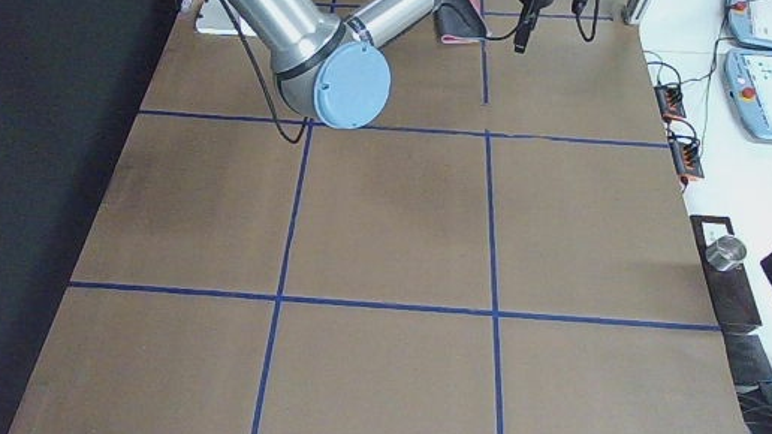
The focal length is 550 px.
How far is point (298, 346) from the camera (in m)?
0.974
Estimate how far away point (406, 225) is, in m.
1.109
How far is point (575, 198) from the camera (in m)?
1.148
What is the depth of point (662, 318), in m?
1.004
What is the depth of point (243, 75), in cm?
133.4
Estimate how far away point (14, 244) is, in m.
1.015
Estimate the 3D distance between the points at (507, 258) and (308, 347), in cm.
40.8
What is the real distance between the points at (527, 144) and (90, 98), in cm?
98.0
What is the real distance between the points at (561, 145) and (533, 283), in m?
0.336
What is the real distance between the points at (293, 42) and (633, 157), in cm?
84.1
